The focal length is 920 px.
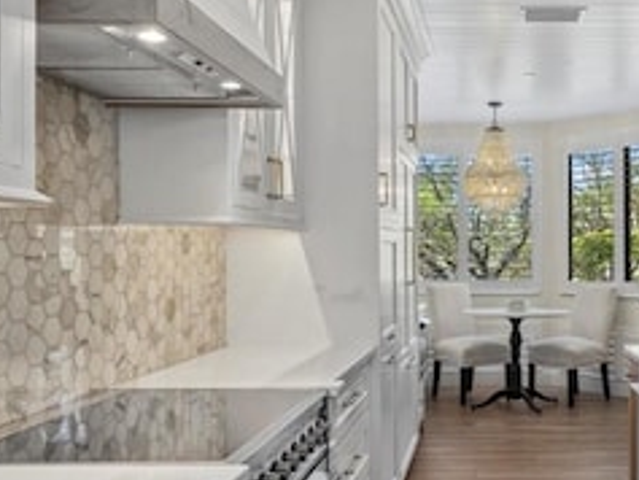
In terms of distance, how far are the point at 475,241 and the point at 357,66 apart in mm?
4799

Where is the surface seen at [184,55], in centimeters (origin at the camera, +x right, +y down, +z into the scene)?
(-27, -39, 204)

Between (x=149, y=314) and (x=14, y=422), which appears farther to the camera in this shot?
(x=149, y=314)

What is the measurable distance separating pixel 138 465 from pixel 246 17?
118cm

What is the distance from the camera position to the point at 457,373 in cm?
814

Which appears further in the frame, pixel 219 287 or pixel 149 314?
pixel 219 287

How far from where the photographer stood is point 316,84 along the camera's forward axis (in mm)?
3686

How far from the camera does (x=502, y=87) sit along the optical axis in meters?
6.39

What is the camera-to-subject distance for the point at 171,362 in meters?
3.03

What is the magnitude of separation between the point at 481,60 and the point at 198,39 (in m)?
3.86

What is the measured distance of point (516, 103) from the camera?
23.3ft

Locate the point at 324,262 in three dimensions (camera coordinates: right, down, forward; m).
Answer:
(0.03, 0.09, 3.61)

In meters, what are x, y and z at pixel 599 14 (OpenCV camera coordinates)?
(1.40, -1.13, 4.43)

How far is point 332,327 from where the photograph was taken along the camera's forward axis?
3.57 m

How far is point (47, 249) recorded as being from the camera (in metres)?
2.34

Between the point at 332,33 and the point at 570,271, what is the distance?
15.9 ft

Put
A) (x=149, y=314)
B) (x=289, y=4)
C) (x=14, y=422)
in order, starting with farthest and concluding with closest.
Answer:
(x=289, y=4) > (x=149, y=314) > (x=14, y=422)

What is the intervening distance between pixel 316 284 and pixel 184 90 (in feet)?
4.30

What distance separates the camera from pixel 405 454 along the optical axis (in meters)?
4.47

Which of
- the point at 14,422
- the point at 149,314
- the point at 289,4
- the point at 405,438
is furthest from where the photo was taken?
the point at 405,438

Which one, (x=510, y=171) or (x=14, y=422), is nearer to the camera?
(x=14, y=422)

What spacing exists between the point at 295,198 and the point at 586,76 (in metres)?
3.27

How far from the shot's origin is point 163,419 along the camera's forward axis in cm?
214
